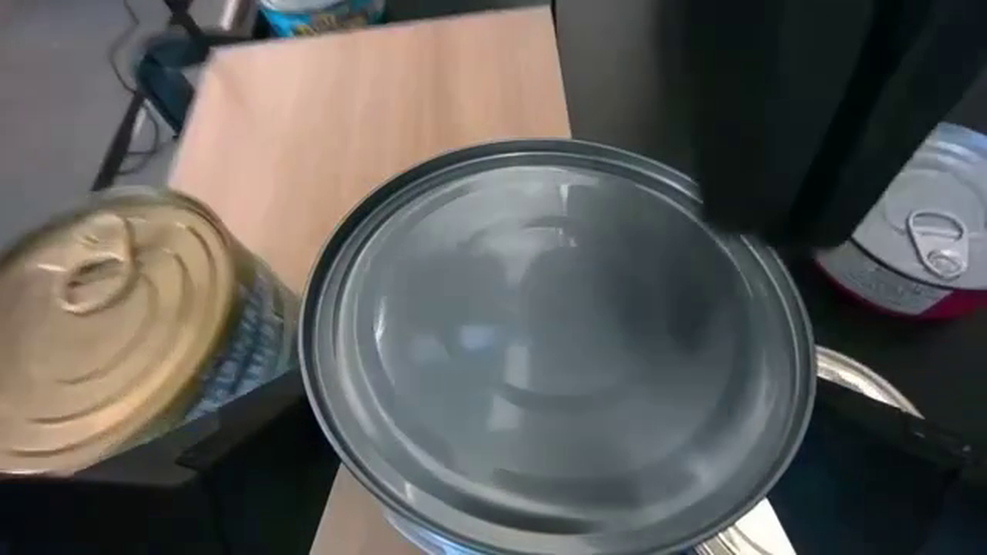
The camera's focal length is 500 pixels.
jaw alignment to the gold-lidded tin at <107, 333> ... left by 11 cm, up by 0 cm
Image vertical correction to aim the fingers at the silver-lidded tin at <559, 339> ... up
